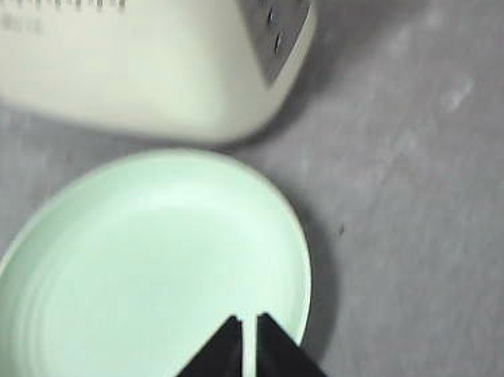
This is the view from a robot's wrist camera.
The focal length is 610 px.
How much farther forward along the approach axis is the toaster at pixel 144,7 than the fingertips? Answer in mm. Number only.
215
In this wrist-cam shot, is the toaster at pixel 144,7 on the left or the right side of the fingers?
left
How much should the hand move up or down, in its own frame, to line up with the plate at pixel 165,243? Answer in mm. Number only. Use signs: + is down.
103
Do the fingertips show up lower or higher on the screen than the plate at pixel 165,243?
lower
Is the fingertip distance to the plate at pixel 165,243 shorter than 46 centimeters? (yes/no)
yes
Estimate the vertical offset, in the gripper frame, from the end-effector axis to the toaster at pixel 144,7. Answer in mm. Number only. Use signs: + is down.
-46
